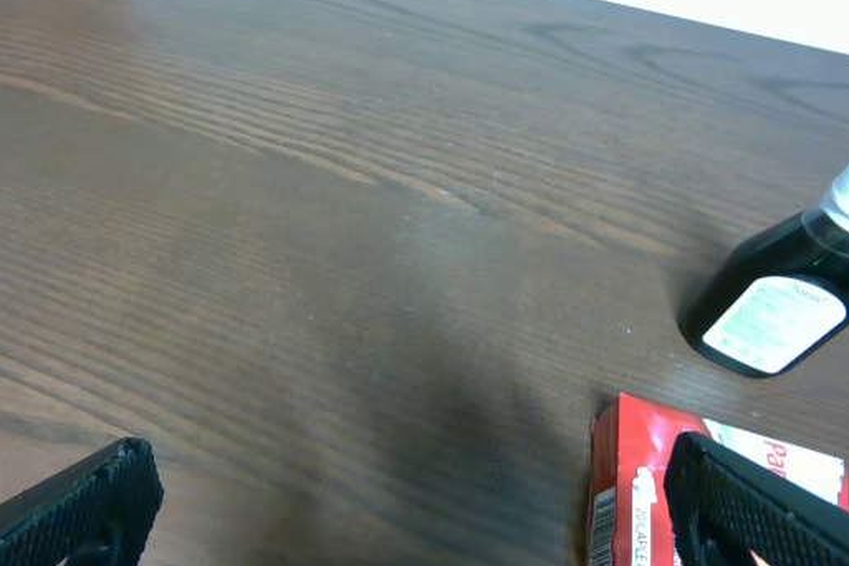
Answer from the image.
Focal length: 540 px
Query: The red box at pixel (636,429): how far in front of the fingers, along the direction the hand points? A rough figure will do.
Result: 87 mm
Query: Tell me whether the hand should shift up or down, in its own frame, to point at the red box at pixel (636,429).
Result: down
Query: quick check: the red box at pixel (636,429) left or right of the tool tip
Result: right
